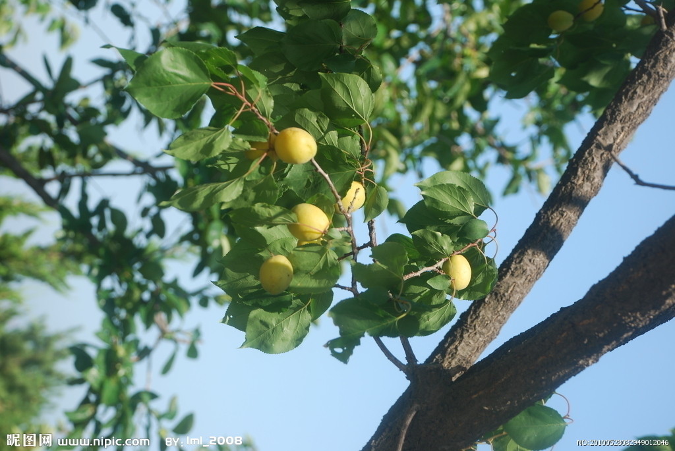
In this picture, how far from the camera is the yellow apricot fruit at pixel (x=295, y=145)? [mm] A rough figure will do.
=> 762 mm
In this picture, how far from the camera is the green leaf at pixel (x=170, y=82)? [mm] A rough figure will do.
=> 757 mm
In this picture, how far from the camera is the thin twig at pixel (x=346, y=216)? [mm] A rough figure will do.
=> 834 mm
In this picture, how far from the camera is the surface at (x=283, y=95)? [mm] A rough figure will do.
=> 886 mm
In this picture, how far from the camera is the surface at (x=464, y=245)? [mm] A rough figure will do.
=> 896 mm
In this picture, how far from the camera is the surface at (x=353, y=306)? [mm] A rough figure will do.
=> 828 mm
